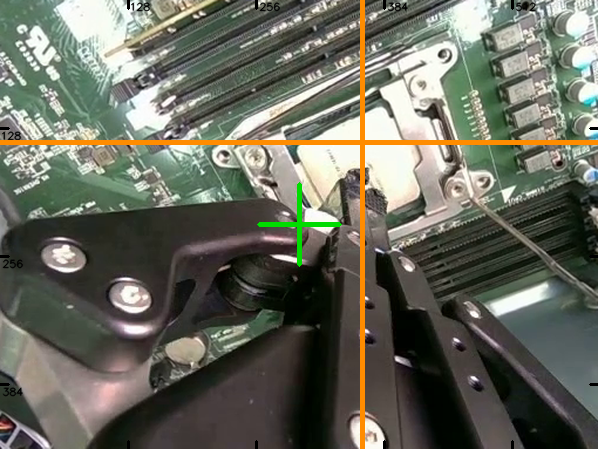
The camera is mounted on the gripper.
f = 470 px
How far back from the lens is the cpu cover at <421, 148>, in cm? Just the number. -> 17.9
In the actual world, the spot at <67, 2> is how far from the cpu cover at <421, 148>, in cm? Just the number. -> 13.8
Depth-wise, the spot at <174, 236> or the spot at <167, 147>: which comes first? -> spot at <174, 236>
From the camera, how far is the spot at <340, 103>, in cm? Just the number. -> 17.4
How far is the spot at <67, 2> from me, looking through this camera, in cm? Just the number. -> 16.7
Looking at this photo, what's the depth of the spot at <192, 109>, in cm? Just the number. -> 18.0
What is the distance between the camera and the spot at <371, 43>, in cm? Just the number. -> 16.9
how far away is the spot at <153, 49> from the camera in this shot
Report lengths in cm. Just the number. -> 17.1
